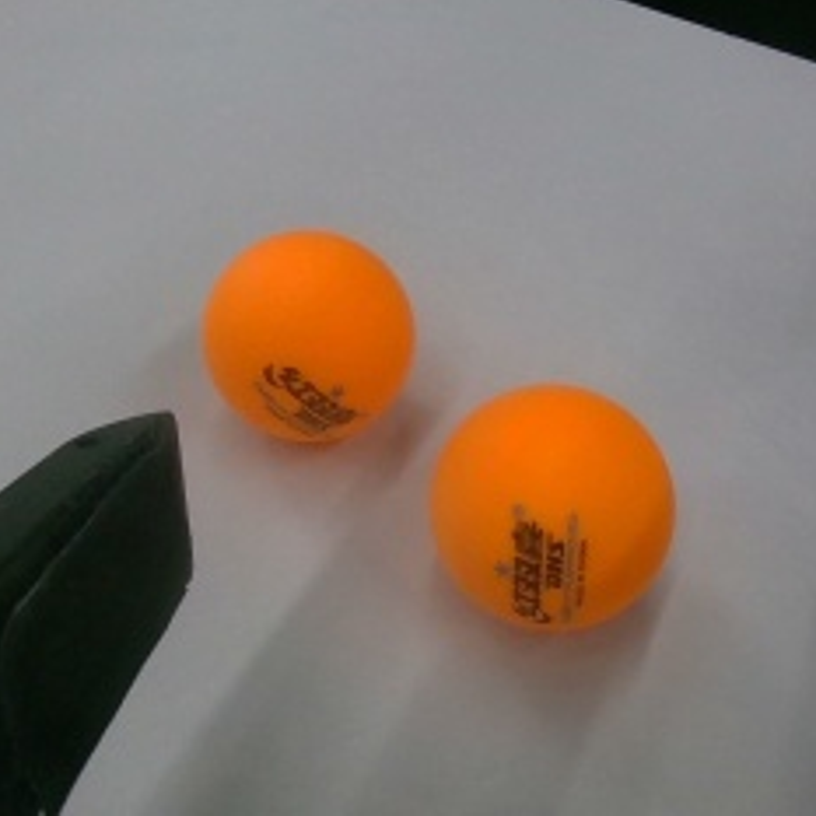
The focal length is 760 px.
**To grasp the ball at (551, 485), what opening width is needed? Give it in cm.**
approx. 4 centimetres

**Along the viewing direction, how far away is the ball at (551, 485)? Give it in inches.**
approx. 4 inches

